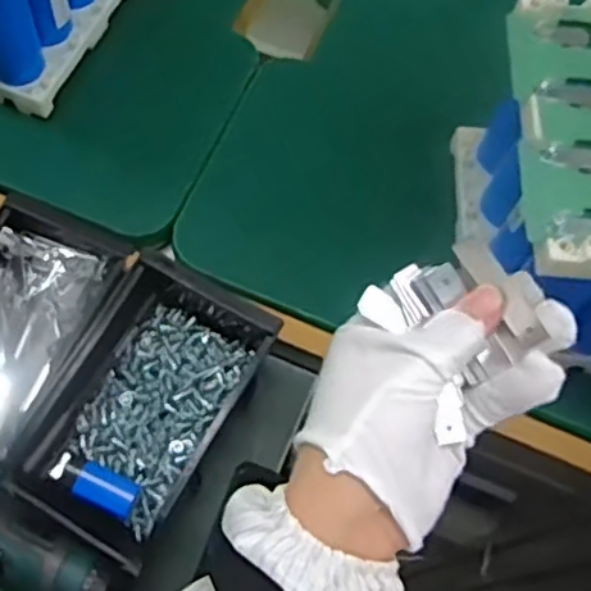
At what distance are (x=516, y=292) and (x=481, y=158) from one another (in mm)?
240

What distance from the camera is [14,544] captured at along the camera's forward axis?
0.459m

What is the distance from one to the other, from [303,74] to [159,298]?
1.089 ft

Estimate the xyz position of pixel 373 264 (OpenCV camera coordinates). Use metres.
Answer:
(0.080, -0.034, 0.816)

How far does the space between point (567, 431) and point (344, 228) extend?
34.6 centimetres

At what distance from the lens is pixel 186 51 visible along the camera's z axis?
0.672 m

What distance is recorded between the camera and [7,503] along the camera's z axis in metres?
0.467

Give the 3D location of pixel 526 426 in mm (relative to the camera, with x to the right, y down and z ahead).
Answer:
(150, 84, 527)

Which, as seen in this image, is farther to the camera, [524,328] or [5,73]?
[5,73]

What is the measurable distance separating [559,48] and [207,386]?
0.298 metres

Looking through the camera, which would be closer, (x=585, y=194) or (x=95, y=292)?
(x=585, y=194)

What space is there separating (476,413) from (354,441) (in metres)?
0.071

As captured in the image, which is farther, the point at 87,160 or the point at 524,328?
the point at 87,160

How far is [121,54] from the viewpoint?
656mm

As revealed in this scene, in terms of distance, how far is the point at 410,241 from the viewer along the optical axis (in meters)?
0.815

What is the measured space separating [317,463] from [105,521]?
0.656ft

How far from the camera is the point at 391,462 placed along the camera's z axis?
1.037 feet

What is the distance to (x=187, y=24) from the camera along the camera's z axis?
66.6 cm

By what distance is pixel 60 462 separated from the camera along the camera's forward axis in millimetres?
465

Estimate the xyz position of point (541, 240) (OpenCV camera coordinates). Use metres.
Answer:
(0.123, -0.029, 0.399)

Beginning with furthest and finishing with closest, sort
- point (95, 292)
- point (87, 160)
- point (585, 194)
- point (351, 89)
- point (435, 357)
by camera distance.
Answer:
point (351, 89)
point (87, 160)
point (95, 292)
point (585, 194)
point (435, 357)

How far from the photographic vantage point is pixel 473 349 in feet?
1.098

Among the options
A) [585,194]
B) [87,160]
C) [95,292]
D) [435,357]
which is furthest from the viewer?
[87,160]
